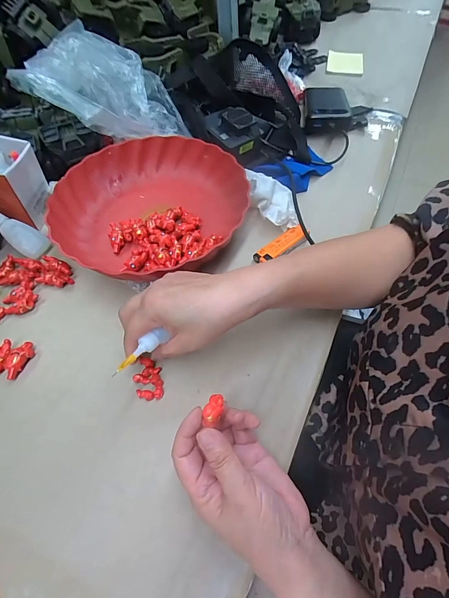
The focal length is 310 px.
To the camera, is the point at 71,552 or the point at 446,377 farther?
the point at 71,552

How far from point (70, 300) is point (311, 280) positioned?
0.934 ft

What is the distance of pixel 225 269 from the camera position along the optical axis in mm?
383

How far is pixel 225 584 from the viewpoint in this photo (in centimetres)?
22.8

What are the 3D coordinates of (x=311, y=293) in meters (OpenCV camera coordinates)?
(0.082, -0.004, 0.294)

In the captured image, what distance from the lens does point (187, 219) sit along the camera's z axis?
1.376 ft

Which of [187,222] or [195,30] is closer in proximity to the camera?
[187,222]

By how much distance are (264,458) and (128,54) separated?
1.780ft

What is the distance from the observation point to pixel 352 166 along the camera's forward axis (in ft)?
1.600

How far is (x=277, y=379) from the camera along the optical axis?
12.32 inches

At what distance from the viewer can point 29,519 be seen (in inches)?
10.12

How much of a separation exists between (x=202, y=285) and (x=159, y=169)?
29.0 centimetres

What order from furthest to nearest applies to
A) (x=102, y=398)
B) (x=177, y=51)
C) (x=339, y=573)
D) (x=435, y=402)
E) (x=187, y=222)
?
(x=177, y=51) → (x=187, y=222) → (x=102, y=398) → (x=339, y=573) → (x=435, y=402)

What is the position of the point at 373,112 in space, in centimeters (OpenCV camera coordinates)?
(27.7, -34.5, 58.8)

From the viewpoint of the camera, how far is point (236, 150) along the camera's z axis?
467 mm

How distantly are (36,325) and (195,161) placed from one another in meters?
0.310

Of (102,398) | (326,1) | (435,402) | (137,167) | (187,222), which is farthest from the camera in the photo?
(326,1)

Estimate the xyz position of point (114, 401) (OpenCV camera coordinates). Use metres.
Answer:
(-0.107, 0.101, 0.307)

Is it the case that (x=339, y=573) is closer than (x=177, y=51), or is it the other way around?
(x=339, y=573)

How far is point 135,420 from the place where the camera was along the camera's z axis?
0.970 feet

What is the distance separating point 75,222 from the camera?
429mm

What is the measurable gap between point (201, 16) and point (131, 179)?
0.526 meters

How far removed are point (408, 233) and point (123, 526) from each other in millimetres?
358
